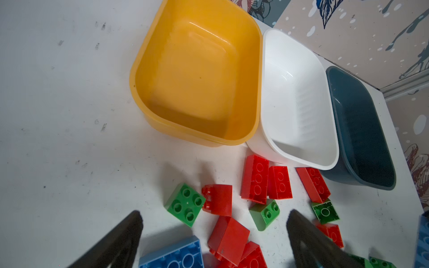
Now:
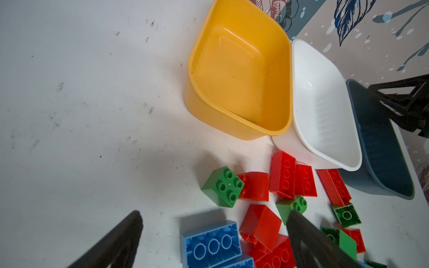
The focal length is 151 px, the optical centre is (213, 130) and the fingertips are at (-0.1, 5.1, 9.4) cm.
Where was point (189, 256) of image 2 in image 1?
out of view
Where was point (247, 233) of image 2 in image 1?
[212, 248]
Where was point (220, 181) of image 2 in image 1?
[177, 201]
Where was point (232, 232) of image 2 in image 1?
[197, 248]
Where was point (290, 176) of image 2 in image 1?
[262, 180]
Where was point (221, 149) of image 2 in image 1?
[187, 160]
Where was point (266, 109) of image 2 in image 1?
[237, 110]
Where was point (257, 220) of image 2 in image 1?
[222, 234]
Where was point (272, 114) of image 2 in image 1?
[242, 116]
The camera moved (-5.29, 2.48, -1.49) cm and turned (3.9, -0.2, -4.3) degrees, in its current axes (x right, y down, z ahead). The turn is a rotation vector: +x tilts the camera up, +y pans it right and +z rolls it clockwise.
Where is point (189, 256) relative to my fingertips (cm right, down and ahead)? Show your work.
Match in image 1: out of view, so can't triangulate
Depth ≈ 15.2 cm
Right of the camera ≈ -2.5 cm
Down from the camera ≈ 11.8 cm
From the fingertips = (right, down, depth) - fingertips = (-2.5, 11.8, 15.2) - (-0.1, 5.1, 9.4) = (-2.4, 6.7, 5.8) cm
Would closing now pinch that exact spot? no
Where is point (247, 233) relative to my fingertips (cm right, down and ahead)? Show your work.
Match in image 1: (212, 248)
Lens distortion: small
Corrected for the turn = (212, 248) rotated by (-3.9, 0.2, 4.3) degrees = (203, 265)
Parallax in x = 203 - 247 = -44 px
Pixels from centre = 203 - 213 = -10 px
Depth = (focal length × move right - pixels from centre × move ahead) / parallax = (151 × (-5.29) - (-10) × (-1.49)) / (-44) = (-798.79 - 14.9) / (-44) = -813.69 / (-44) = 18.5 cm
Right of the camera ≈ 4.1 cm
Down from the camera ≈ 11.8 cm
From the fingertips = (right, down, depth) - fingertips = (4.1, 11.8, 18.5) - (-0.1, 5.1, 9.4) = (4.2, 6.7, 9.1) cm
Would closing now pinch that exact spot? no
